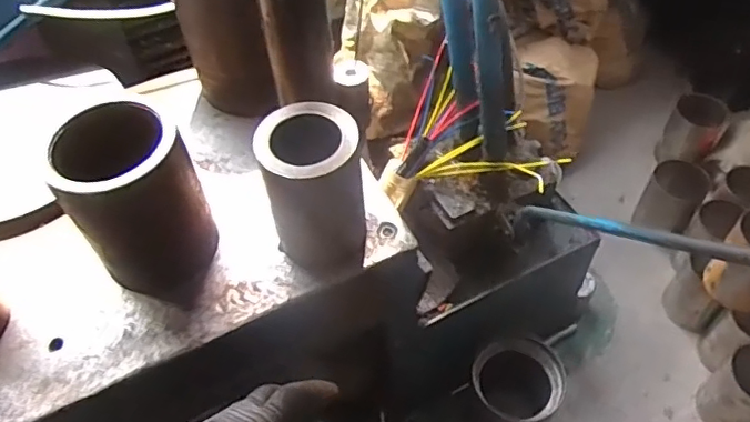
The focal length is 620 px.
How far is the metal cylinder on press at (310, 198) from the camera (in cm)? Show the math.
Opposite edges: (303, 102), (316, 273)
Actual span ≈ 15.6 cm
Span in pixels = √((316 − 303)² + (273 − 102)²) = 171 px
Depth = focal length × actual span ÷ span in pixels = 620 × 15.6 ÷ 171 = 56.6 cm
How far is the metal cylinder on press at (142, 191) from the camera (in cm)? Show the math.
Opposite edges: (64, 122), (196, 301)
Actual span ≈ 19.4 cm
Span in pixels = √((196 − 64)² + (301 − 122)²) = 222 px
Depth = focal length × actual span ÷ span in pixels = 620 × 19.4 ÷ 222 = 54.2 cm
